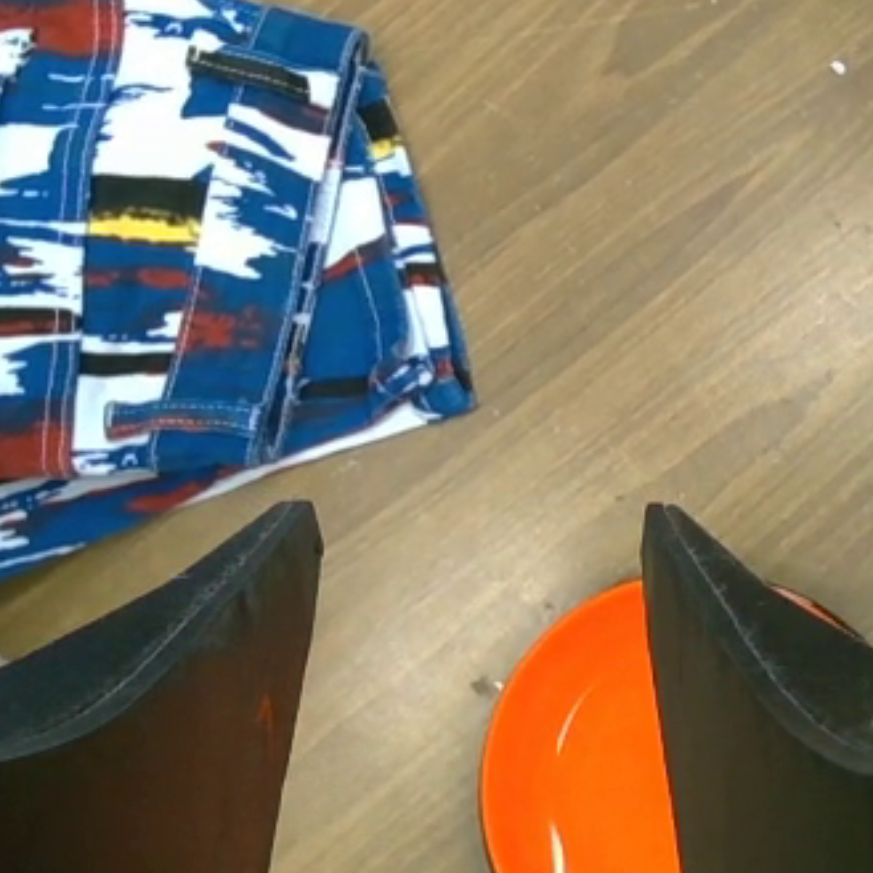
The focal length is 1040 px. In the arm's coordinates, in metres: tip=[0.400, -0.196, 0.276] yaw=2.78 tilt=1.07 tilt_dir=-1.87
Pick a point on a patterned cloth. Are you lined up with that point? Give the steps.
Patterned cloth: pixel (38, 226)
Where the gripper would land if lowered straight down: (583, 570)
Gap right in the picture ≈ -0.198 m
Gap up in the picture ≈ 0.126 m
Picture right, in the arm's axes = (cos(yaw), sin(yaw)) = (cos(2.78), sin(2.78)) = (-0.935, 0.354)
Picture up, in the arm's axes = (-sin(yaw), cos(yaw)) = (-0.354, -0.935)
Move = gap right × picture right + gap up × picture up = -0.198 × (-0.935, 0.354) + 0.126 × (-0.354, -0.935) = (0.141, -0.188) m
Target = tip + move = (0.400, -0.196) + (0.141, -0.188) = (0.541, -0.384) m
Length of the move = √(0.141² + (-0.188)²) = 0.235 m
Lined up (within 0.02 m)? 0.235 ≥ 0.02, so no
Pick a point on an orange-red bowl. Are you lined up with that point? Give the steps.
Orange-red bowl: pixel (595, 810)
Where the gripper would land if lowered straight down: (583, 570)
Gap right in the picture ≈ 0.003 m
Gap up in the picture ≈ -0.085 m
Picture right, in the arm's axes = (cos(yaw), sin(yaw)) = (cos(2.78), sin(2.78)) = (-0.935, 0.354)
Picture up, in the arm's axes = (-sin(yaw), cos(yaw)) = (-0.354, -0.935)
Move = gap right × picture right + gap up × picture up = 0.003 × (-0.935, 0.354) + (-0.085) × (-0.354, -0.935) = (0.027, 0.081) m
Target = tip + move = (0.400, -0.196) + (0.027, 0.081) = (0.427, -0.115) m
Length of the move = √(0.027² + 0.081²) = 0.085 m
Lined up (within 0.02 m)? 0.085 ≥ 0.02, so no
